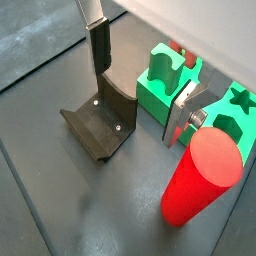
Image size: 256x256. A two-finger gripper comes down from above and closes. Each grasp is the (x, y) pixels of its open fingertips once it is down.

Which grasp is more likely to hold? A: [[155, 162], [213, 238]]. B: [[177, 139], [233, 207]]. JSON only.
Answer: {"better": "B", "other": "slips"}

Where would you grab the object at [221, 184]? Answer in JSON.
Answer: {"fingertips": [[178, 141], [231, 204]]}

